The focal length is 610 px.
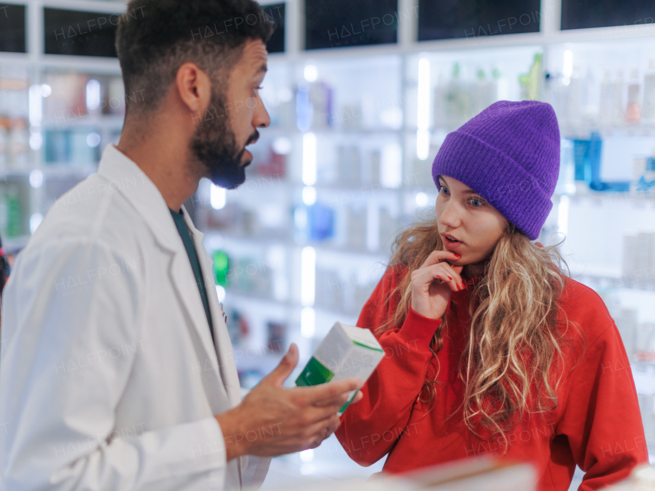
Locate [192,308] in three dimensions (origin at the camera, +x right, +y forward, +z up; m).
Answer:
(-0.27, 1.20, -0.12)

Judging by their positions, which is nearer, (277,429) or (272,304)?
(277,429)

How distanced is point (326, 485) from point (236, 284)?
434cm

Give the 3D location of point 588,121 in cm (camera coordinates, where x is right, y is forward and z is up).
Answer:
(134, 313, 64)

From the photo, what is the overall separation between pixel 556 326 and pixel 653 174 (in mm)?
1847

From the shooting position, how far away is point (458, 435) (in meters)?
1.58

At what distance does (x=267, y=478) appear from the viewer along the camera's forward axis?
3.70 m

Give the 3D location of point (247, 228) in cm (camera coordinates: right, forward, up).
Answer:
(-64, 487, 14)

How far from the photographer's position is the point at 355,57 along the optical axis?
393 centimetres

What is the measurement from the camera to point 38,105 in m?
4.76

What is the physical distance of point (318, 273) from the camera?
14.5ft

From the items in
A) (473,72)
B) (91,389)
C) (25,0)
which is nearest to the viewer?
(91,389)

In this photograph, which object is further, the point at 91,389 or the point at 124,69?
the point at 124,69

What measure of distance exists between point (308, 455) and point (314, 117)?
7.76 feet

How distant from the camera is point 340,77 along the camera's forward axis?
15.0ft

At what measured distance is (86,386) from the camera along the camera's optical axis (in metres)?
1.00

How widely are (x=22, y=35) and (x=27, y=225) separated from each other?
1474 millimetres

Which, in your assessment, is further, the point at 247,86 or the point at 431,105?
the point at 431,105

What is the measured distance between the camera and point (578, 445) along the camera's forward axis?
60.5 inches

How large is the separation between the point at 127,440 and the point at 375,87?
376cm

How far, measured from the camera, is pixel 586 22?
9.89 feet

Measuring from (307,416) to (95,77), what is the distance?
15.9 feet

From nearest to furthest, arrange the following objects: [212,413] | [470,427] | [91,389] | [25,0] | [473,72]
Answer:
[91,389] < [212,413] < [470,427] < [473,72] < [25,0]
